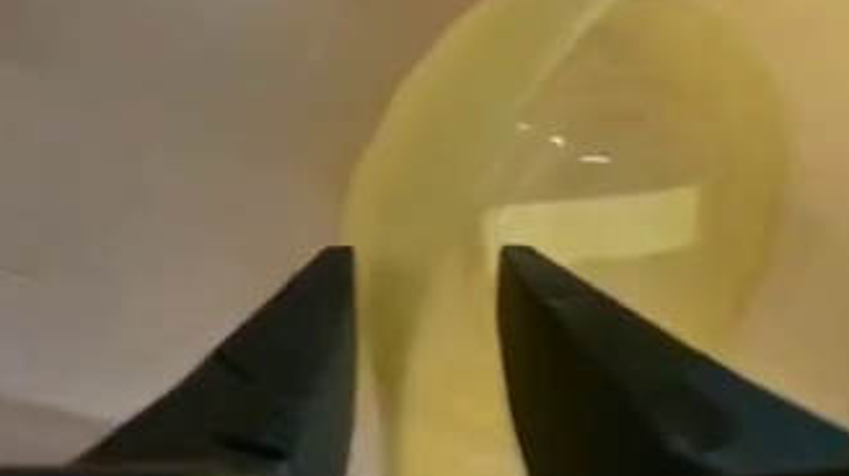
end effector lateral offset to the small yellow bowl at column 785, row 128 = right 7.0 cm
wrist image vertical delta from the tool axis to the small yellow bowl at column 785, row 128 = up 0.3 cm
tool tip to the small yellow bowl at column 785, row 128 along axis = 5.9 cm
